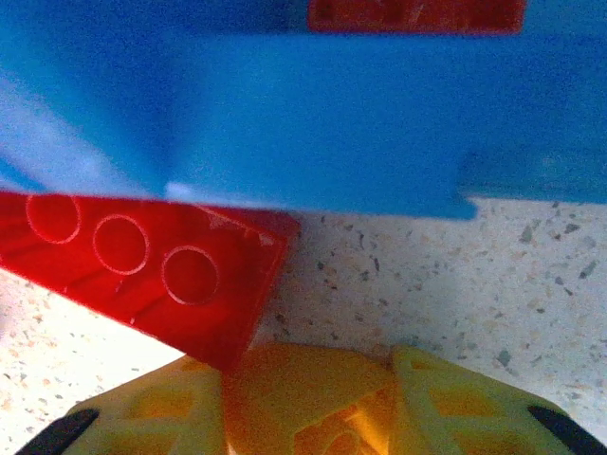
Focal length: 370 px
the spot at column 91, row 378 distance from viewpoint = 4.3 in
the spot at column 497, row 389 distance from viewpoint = 2.7 in
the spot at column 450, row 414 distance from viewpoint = 2.8 in
